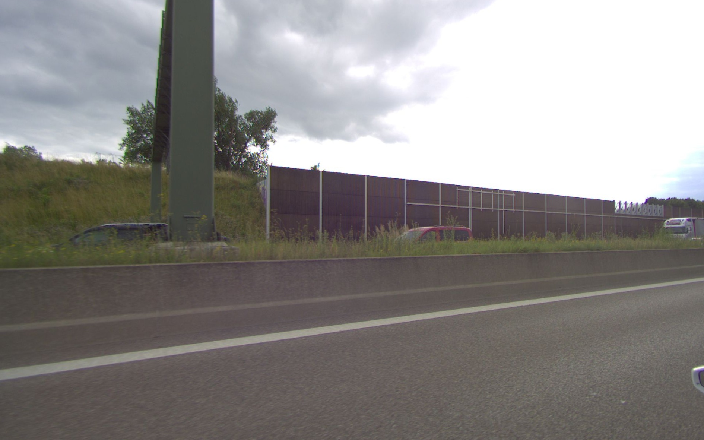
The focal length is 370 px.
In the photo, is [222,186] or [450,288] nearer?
[450,288]

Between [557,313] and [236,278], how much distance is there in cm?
539

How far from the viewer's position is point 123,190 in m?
33.9

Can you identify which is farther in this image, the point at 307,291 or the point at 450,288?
the point at 450,288

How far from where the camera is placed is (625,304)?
7195 mm

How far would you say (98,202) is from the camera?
1224 inches

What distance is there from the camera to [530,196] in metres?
50.5

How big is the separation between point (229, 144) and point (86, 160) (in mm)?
35971

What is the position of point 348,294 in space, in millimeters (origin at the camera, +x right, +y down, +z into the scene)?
(-56, 1209, 6217)

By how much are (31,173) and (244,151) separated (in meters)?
41.2

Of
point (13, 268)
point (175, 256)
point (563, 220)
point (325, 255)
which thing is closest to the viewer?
point (13, 268)

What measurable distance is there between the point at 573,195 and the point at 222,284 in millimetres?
61950

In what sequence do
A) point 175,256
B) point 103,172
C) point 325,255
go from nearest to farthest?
point 175,256, point 325,255, point 103,172

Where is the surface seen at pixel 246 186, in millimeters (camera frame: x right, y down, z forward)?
(-11862, -3624, 41256)

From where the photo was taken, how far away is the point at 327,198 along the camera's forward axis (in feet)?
115

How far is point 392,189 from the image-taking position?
38793 mm

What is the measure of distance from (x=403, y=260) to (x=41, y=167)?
38.9 meters

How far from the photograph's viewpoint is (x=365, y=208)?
1457 inches

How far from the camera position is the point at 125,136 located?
65884 mm

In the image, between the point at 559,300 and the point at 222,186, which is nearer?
the point at 559,300

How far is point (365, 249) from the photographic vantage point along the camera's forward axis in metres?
7.25

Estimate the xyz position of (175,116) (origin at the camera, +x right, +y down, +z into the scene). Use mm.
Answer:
(-3294, -1847, 6871)

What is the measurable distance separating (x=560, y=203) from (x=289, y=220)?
4207cm
